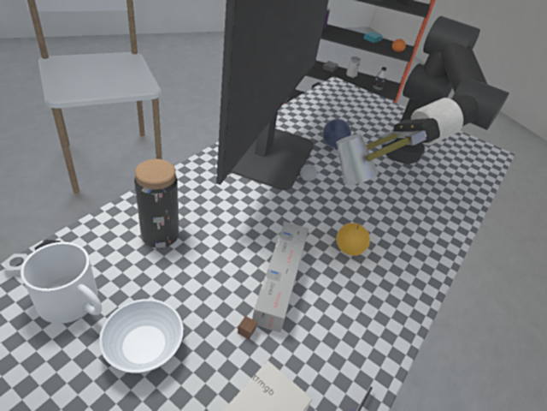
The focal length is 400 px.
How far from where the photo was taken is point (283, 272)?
0.657 metres

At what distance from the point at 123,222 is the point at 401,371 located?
53.7 cm

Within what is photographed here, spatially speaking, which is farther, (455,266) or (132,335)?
(455,266)

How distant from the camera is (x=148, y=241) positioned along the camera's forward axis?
0.697m

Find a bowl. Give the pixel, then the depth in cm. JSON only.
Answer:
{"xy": [141, 336], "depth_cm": 58.3}

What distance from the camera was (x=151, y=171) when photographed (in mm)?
626

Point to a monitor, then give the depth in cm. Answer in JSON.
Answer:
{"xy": [262, 85], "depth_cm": 70.1}

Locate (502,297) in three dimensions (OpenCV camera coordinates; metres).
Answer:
(0.977, 0.393, 1.715)

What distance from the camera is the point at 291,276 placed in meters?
0.654

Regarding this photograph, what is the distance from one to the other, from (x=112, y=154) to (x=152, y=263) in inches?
61.05

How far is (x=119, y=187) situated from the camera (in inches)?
74.41

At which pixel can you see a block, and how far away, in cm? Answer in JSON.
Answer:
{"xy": [247, 327], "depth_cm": 59.8}

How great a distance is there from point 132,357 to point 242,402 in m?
0.183

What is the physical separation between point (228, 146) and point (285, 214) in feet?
0.771

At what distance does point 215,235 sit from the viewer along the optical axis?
29.57 inches

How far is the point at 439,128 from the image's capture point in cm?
75.8

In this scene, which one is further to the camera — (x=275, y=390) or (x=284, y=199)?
(x=284, y=199)

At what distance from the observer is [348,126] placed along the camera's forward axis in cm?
99.0

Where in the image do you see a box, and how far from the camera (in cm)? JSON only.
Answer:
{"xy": [280, 277], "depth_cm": 64.8}

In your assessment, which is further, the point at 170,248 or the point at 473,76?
the point at 473,76

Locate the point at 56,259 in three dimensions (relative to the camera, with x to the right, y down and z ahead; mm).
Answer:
(-327, 81, 606)
